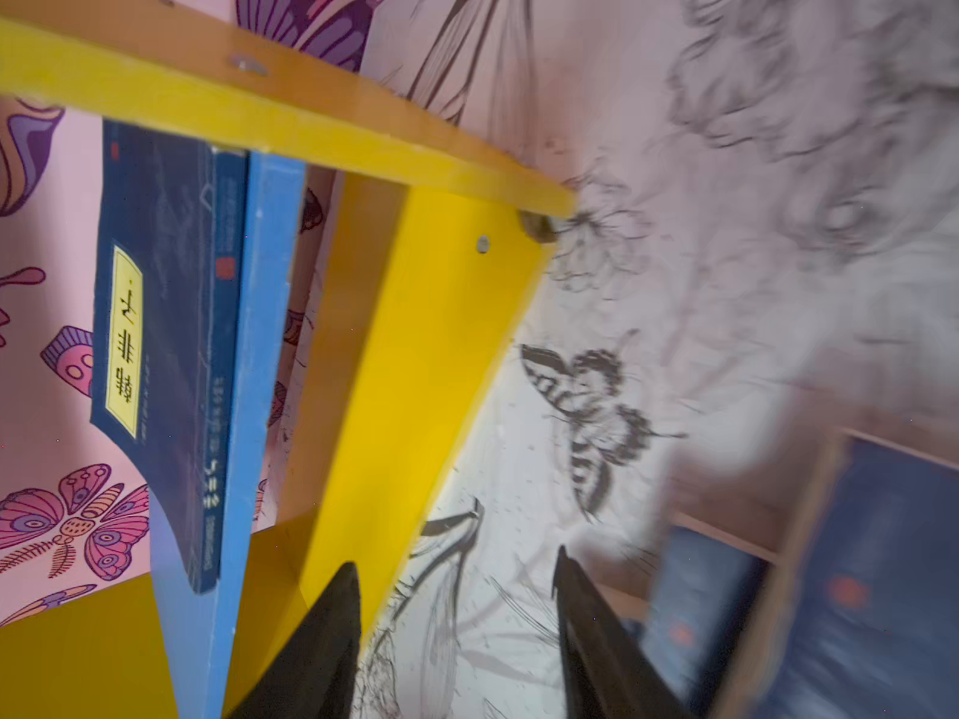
Suppose you trimmed away the left half of the picture. Would most of the navy book @ (175, 182) remain?
1. no
2. yes
1

Seen from the wrist camera, should the robot steer its gripper right or left to approach the navy book @ (175, 182)?
1. right
2. left
2

Would a depth camera at this viewpoint give the navy book @ (175, 182) a greater depth reading than the yellow label @ (123, 385)?
1. yes
2. no
2

